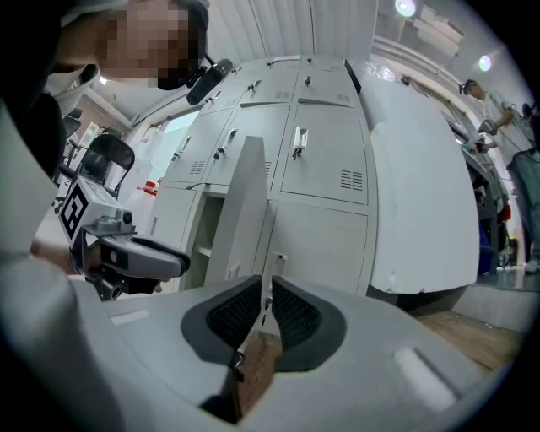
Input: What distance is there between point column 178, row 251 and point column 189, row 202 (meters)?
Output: About 0.362 meters
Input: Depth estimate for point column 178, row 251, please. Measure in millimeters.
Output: About 147 millimeters
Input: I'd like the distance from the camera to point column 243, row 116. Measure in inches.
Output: About 19.4 inches
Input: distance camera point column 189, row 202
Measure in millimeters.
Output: About 443 millimeters
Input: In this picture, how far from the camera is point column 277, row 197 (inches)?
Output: About 14.6 inches
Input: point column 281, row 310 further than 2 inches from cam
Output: Yes
